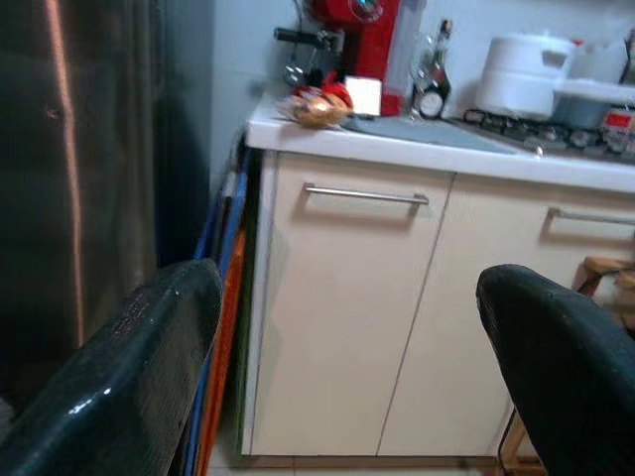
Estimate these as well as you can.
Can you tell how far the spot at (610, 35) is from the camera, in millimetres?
1145 millimetres
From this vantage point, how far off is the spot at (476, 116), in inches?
39.7 inches
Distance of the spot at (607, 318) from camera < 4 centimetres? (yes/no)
no
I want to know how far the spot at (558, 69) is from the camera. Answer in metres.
0.893 metres
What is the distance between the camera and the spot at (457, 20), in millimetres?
1068 millimetres
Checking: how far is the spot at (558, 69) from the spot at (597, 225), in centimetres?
39.3 centimetres
